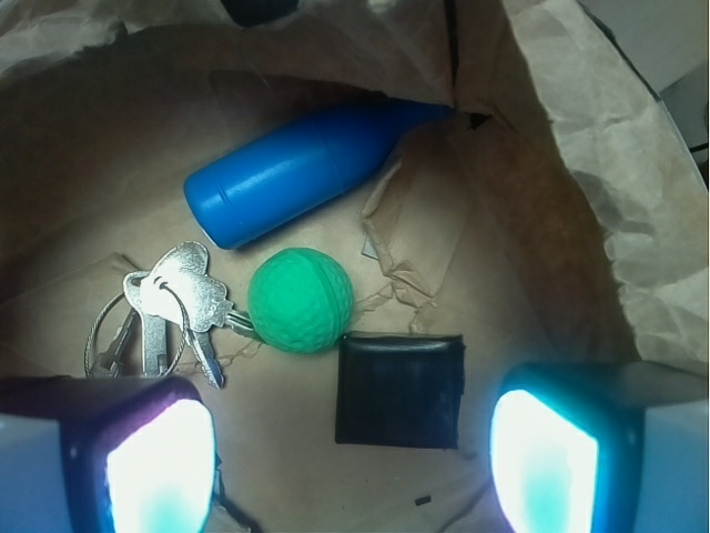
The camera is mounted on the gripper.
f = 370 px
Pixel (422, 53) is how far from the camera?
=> 8.0 centimeters
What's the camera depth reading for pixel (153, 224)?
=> 16.1 centimeters
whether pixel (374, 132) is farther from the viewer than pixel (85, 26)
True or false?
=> true
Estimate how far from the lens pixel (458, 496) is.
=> 15.6 centimeters
